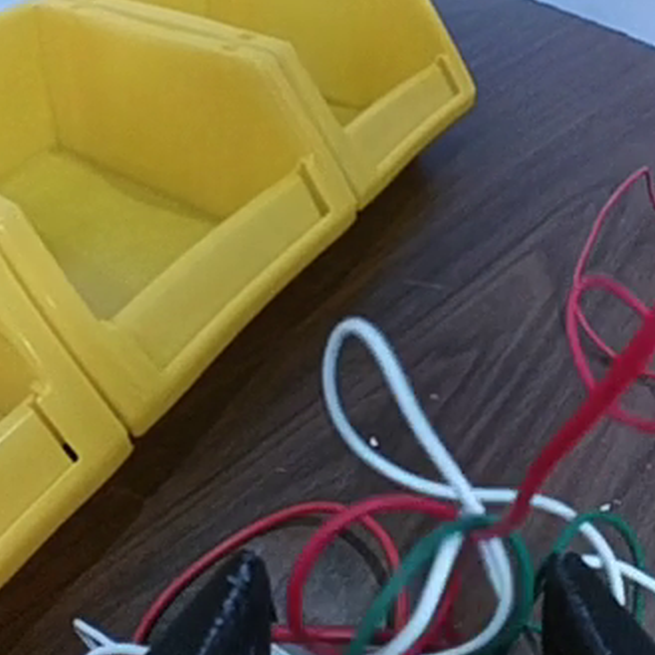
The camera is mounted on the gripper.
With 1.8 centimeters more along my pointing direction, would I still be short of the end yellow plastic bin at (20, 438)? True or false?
True.
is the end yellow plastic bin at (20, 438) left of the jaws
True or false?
True.
